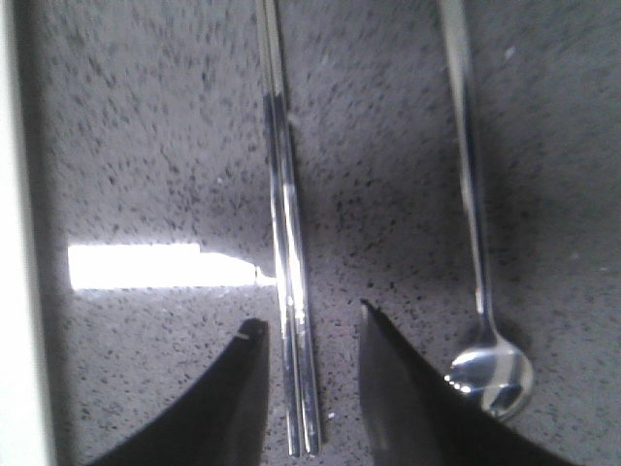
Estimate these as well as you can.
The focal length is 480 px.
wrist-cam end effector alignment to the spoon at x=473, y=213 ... right: 6.2 centimetres, then up: 0.8 centimetres
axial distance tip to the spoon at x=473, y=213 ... 8.1 centimetres
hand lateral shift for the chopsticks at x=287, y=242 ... left: 1.2 centimetres
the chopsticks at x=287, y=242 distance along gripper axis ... 7.8 centimetres
